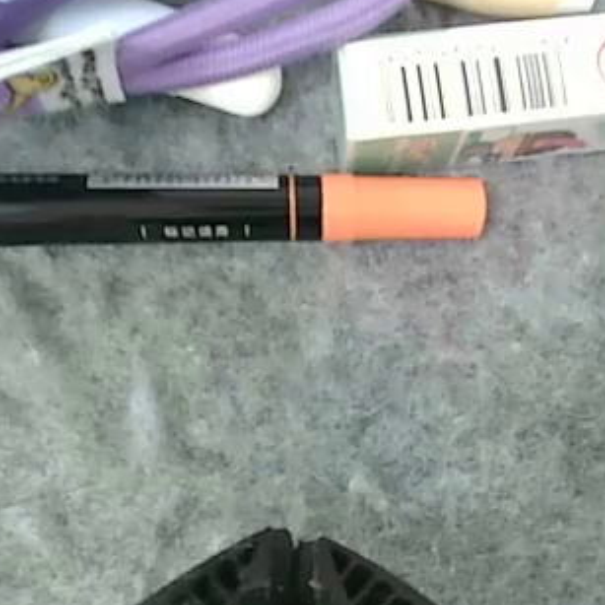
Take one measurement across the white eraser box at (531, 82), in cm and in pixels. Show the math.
Real span ≈ 2.0 cm
Edges: (525, 23), (540, 154)
Apparent span = sqrt((540 - 525)^2 + (154 - 23)^2) = 132 px
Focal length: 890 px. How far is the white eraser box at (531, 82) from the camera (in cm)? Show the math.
Distance from the camera = focal length * real span / apparent span = 890 * 2.0 / 132 = 13.5 cm
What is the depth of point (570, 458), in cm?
14.5
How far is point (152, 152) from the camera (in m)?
0.146
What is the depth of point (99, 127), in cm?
14.5
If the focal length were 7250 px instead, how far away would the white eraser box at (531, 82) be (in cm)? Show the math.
Distance from the camera = focal length * real span / apparent span = 7250 * 2.0 / 132 = 109.8 cm
